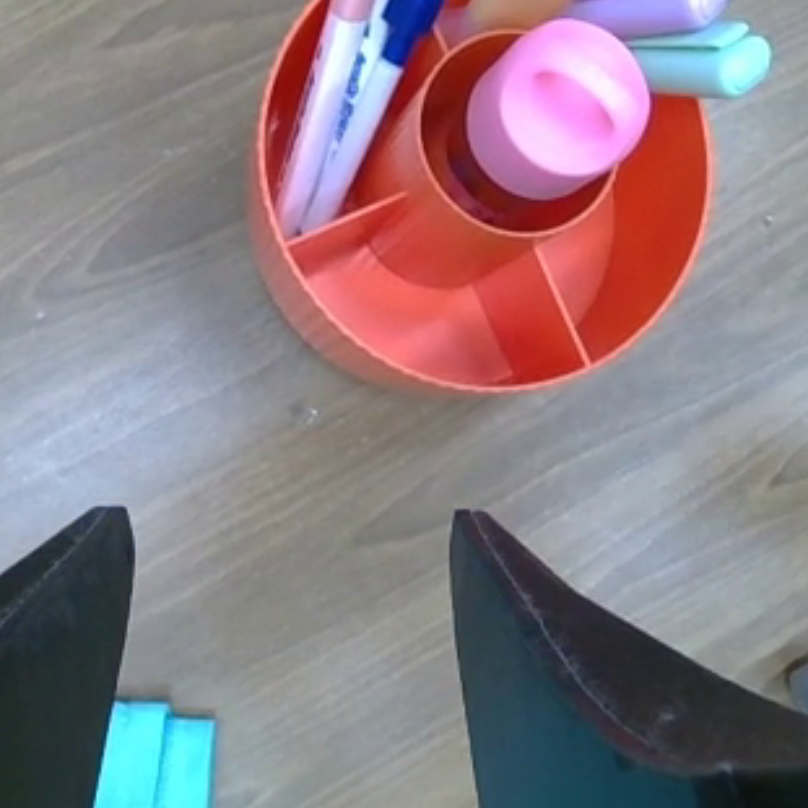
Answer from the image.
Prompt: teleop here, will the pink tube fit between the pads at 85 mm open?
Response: yes

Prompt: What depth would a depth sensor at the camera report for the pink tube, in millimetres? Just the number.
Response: 260

